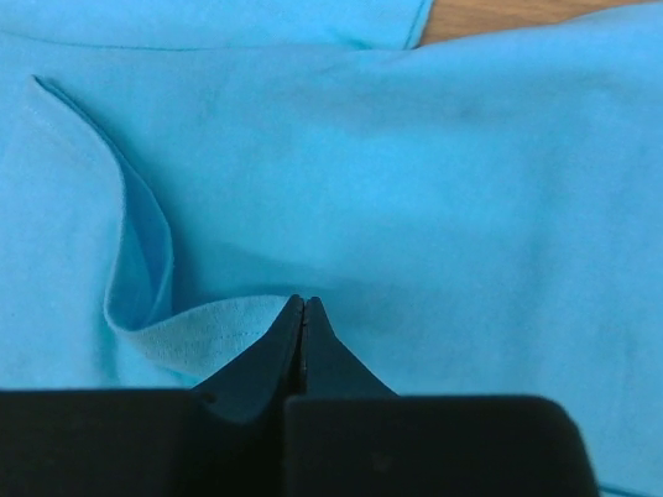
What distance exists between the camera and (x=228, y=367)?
9.1 centimetres

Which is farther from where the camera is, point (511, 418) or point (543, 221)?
point (543, 221)

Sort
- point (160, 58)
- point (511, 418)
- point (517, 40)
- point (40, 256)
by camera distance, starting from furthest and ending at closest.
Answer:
point (40, 256)
point (160, 58)
point (517, 40)
point (511, 418)

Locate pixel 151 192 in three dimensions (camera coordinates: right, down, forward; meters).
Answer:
(-0.065, -0.020, 0.174)

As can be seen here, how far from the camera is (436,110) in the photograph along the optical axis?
0.154 meters

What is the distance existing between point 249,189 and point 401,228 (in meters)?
0.054

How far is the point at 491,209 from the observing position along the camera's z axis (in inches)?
6.18

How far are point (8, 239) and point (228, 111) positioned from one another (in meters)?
0.105

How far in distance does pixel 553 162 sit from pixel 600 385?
0.250 feet

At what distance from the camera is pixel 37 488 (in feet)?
0.097

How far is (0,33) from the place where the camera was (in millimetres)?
173

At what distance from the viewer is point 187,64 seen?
0.164 metres

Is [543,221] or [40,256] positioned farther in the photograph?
[40,256]

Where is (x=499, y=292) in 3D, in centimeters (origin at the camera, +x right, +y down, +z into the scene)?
(5.6, 1.5, 16.2)

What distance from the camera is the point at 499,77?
0.148 m

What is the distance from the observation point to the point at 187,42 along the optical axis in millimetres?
163

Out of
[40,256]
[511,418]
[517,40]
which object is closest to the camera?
[511,418]

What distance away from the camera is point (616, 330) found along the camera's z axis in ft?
0.517

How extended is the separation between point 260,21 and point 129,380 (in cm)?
14.2

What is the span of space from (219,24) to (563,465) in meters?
0.165

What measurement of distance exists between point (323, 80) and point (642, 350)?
136mm

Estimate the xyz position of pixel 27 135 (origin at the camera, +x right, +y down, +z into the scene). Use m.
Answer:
(-0.114, -0.042, 0.178)

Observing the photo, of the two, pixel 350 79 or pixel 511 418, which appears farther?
pixel 350 79
